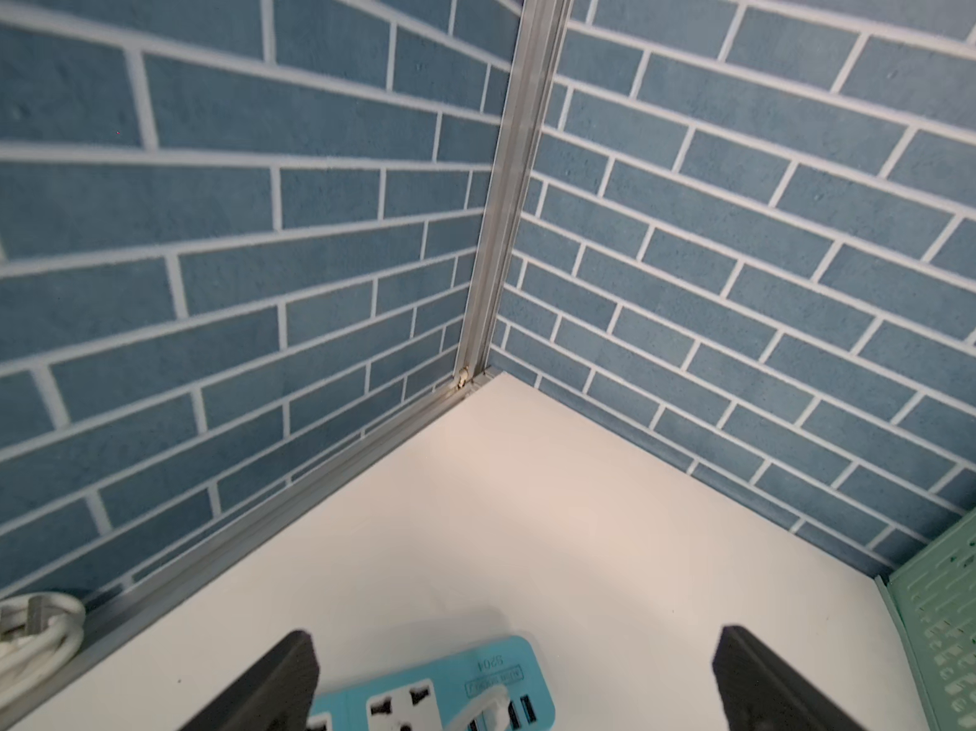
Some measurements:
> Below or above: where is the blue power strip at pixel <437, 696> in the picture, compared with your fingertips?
Below.
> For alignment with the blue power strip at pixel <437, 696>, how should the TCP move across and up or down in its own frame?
4.4 centimeters left and 15.6 centimeters down.
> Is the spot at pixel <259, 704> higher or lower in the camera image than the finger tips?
Lower.
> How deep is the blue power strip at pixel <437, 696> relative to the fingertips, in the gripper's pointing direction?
7.5 centimeters.
